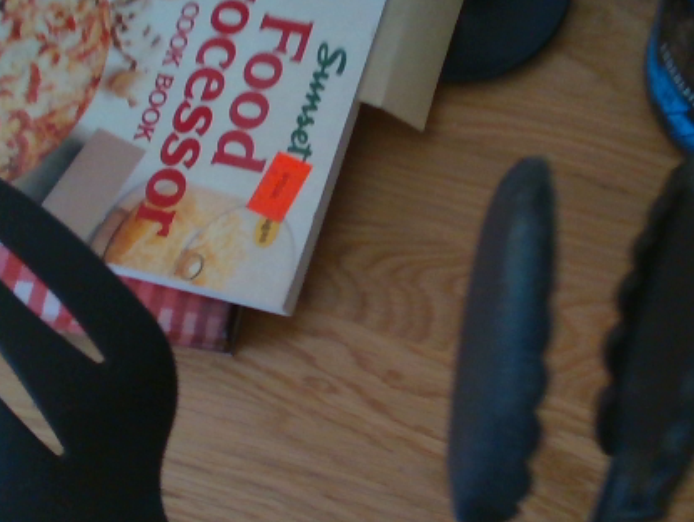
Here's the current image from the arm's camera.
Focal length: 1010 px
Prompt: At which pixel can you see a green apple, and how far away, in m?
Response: not found

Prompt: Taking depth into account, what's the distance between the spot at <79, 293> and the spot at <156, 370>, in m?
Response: 0.025

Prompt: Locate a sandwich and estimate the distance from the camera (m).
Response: no sandwich visible

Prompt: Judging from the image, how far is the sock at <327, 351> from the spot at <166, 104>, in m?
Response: not in this picture

